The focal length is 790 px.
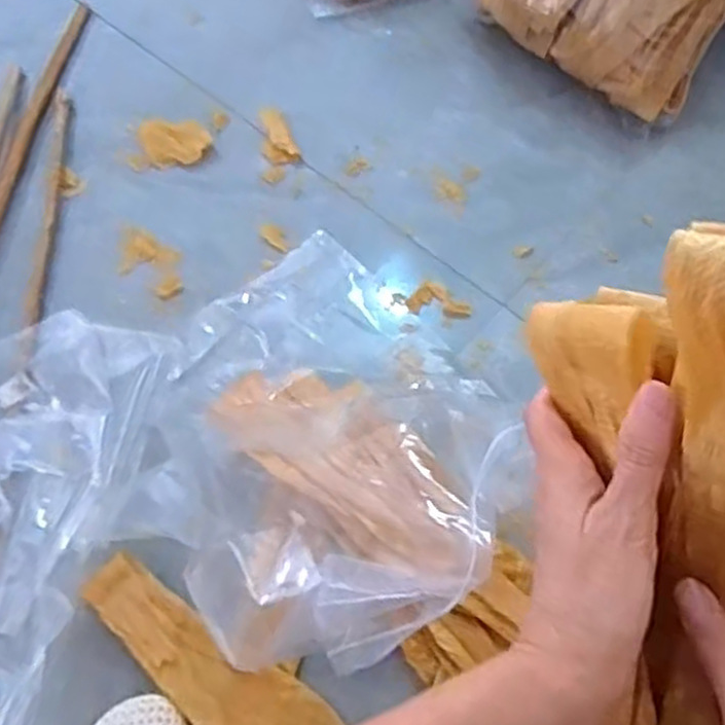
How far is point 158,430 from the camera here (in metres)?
0.815

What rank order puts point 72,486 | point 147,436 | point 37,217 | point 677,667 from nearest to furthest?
point 677,667 → point 72,486 → point 147,436 → point 37,217

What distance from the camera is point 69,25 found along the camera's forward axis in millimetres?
1103

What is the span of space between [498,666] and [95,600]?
540 mm

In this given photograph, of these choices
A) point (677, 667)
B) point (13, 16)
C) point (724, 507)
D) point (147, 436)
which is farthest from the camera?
point (13, 16)

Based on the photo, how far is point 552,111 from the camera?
966mm

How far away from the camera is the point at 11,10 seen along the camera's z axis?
1.128m

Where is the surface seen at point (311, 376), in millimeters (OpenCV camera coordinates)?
(-48, 12, 807)

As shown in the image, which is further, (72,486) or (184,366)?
(184,366)

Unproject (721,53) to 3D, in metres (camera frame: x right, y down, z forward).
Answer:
(0.483, -0.415, 0.968)

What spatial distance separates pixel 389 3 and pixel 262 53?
19.5cm

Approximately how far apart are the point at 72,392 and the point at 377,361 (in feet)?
0.999

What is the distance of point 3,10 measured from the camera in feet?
3.711

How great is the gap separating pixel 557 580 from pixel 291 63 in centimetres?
89.8

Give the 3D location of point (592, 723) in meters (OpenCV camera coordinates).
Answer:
(0.082, 0.126, 0.284)

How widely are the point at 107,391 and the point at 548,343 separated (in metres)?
0.575

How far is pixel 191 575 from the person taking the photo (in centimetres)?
64.5

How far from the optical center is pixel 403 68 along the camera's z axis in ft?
3.368

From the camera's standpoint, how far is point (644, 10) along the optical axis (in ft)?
2.726

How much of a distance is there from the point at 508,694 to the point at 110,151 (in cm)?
88.4

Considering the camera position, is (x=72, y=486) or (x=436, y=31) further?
(x=436, y=31)

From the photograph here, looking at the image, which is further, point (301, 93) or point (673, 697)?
point (301, 93)

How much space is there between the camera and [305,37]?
1.067 m
